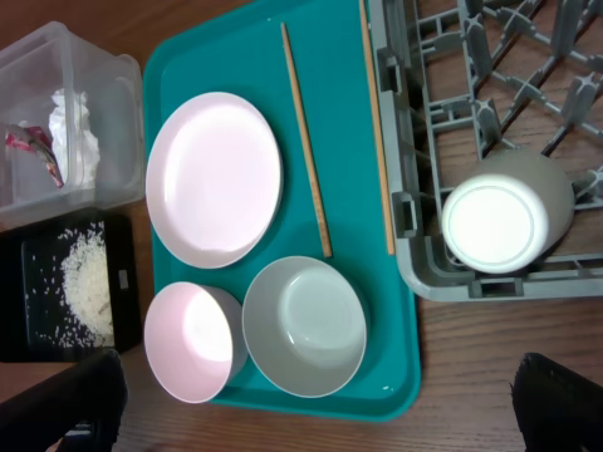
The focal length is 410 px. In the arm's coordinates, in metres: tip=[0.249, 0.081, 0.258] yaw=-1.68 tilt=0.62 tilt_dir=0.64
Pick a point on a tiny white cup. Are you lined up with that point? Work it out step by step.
Tiny white cup: pixel (508, 215)
Spot straight below the gripper: (440, 284)
Error right in the image ≈ 0.038 m
Error up in the image ≈ 0.041 m
Image right, in the arm's axes = (cos(yaw), sin(yaw)) = (cos(-1.68), sin(-1.68)) = (-0.109, -0.994)
Image up, in the arm's axes = (-sin(yaw), cos(yaw)) = (0.994, -0.109)
Move = error right × image right + error up × image up = 0.038 × (-0.109, -0.994) + 0.041 × (0.994, -0.109) = (0.037, -0.042) m
Goal = tip + move = (0.249, 0.081) + (0.037, -0.042) = (0.286, 0.039) m
Distance to move = √(0.037² + (-0.042)²) = 0.056 m
Lined up (within 0.02 m)? 0.056 ≥ 0.02, so no
